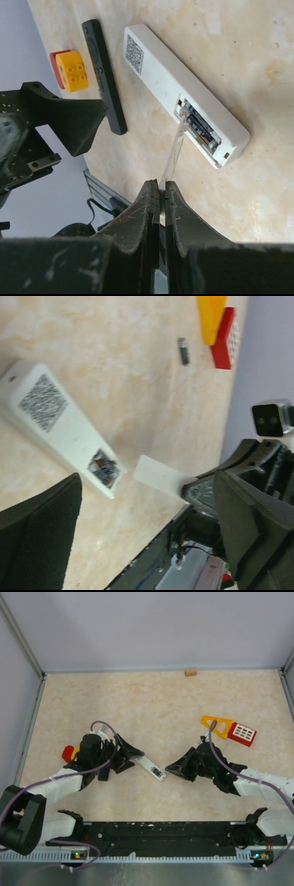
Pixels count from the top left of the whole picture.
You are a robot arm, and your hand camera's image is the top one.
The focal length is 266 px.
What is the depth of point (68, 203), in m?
0.74
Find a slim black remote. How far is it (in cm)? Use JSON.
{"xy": [104, 73], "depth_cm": 33.7}
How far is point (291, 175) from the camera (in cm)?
17.4
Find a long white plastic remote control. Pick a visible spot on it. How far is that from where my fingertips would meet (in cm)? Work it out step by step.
Where the fingertips would meet: at (162, 185), depth ≈ 14.9 cm
Long white plastic remote control: at (155, 67), depth ≈ 22.0 cm
Forward = object depth − fingertip depth = 22.0 − 14.9 = 7.1 cm
Right of the fingertips ≈ -0.8 cm
Down from the fingertips ≈ -8.8 cm
Straight-line distance = √(forward² + right² + down²) = √(7.1² + (-0.8)² + (-8.8)²) = 11.3 cm
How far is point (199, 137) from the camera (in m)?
0.21
